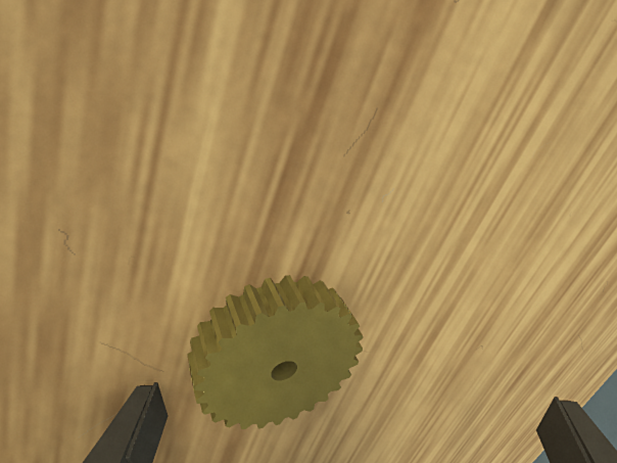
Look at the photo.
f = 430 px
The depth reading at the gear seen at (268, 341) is 10.6 cm.
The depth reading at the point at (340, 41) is 8.5 cm.
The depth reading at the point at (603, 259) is 16.8 cm.
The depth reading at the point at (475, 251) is 13.6 cm.
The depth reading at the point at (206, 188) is 9.1 cm.
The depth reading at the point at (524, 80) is 10.7 cm.
